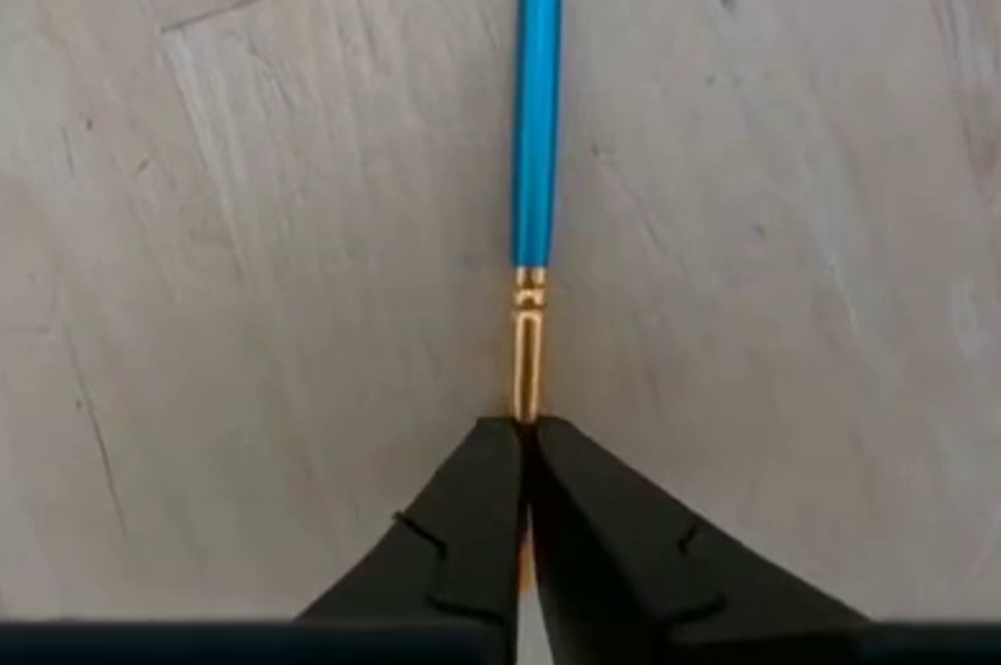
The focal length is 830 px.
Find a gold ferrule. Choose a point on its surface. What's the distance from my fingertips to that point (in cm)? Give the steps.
Where the fingertips would meet: at (518, 450), depth ≈ 10.9 cm
Gold ferrule: at (528, 277), depth ≈ 9.7 cm
Ahead = object depth − fingertip depth = 9.7 − 10.9 = -1.2 cm
Right of the fingertips ≈ 0.0 cm
Down from the fingertips ≈ -2.2 cm
Total distance = √(ahead² + right² + down²) = √((-1.2)² + 0.0² + (-2.2)²) = 2.5 cm
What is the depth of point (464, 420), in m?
0.10
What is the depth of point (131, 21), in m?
0.10
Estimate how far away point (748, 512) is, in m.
0.10
